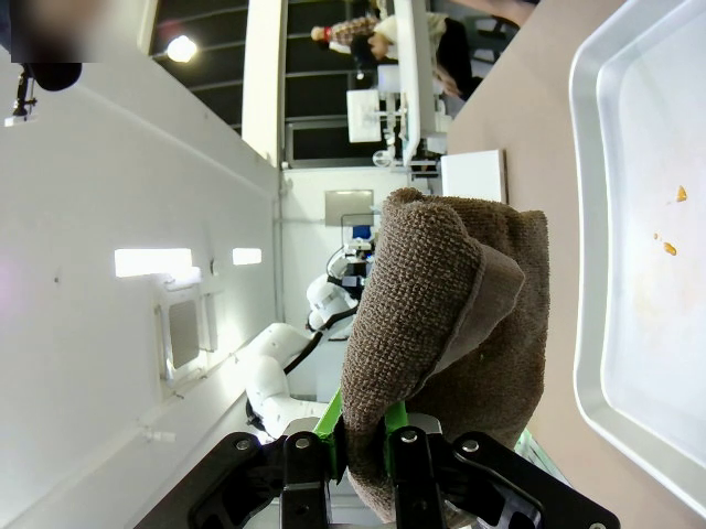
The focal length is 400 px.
How far into the scene is pixel column 182, row 112, counting from the camera? Measure in m. Leave out the unit.
3.1
How far away from the viewer does pixel column 138, row 309 sit? Measure in m. Leave out the unit.
2.5
How much deeper does pixel column 121, row 287 sit in the image than pixel column 38, row 333? Measure in m. Leave out the unit.
0.8
Between pixel column 254, row 298 and pixel column 487, row 425, which is nearer the lens?
pixel column 487, row 425
